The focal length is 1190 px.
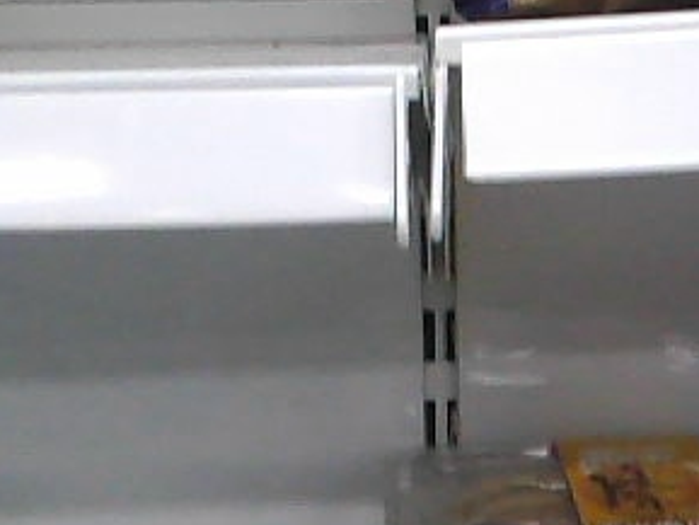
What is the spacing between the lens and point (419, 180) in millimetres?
265

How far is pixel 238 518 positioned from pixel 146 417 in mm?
76

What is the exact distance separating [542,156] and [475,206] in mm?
371

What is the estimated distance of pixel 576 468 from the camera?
576 millimetres

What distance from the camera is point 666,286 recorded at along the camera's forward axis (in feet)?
2.022

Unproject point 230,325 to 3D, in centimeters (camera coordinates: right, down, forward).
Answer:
(-6.2, 3.4, 63.8)

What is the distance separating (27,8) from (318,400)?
24.5 centimetres

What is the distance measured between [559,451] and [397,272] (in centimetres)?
12.6

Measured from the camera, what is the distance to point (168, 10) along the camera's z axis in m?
0.603

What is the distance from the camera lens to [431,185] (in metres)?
0.256

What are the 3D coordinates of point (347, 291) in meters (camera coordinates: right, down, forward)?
(-0.001, 0.016, 0.630)

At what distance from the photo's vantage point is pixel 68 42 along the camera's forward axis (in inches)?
23.83

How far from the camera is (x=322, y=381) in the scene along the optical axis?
64.1cm

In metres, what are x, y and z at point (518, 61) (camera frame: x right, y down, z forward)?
(0.035, -0.042, 0.248)

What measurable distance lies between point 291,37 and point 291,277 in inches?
4.83

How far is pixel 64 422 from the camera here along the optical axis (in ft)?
2.152

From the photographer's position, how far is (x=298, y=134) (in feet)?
0.866

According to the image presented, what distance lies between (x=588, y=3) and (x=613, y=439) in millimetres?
244

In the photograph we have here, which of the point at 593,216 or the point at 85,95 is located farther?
the point at 593,216

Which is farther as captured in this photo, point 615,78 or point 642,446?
point 642,446
